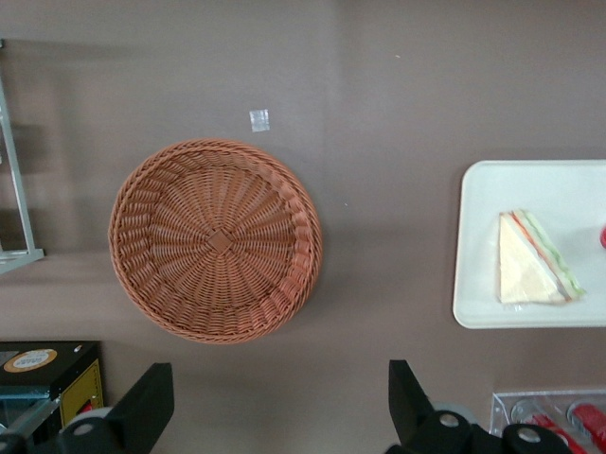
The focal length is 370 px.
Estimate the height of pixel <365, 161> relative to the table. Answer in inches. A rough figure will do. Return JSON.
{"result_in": 0}

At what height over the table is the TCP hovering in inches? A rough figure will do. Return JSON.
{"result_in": 16}

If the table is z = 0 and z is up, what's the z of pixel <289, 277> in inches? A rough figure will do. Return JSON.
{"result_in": 1}

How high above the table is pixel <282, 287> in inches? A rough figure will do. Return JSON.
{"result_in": 1}

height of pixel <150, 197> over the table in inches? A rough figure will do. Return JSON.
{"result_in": 1}

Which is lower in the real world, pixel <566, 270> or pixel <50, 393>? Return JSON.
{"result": "pixel <566, 270>"}

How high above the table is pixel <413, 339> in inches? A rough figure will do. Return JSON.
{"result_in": 0}

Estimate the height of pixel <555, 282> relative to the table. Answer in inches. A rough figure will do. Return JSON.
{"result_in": 1}

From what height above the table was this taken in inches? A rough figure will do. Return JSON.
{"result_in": 22}

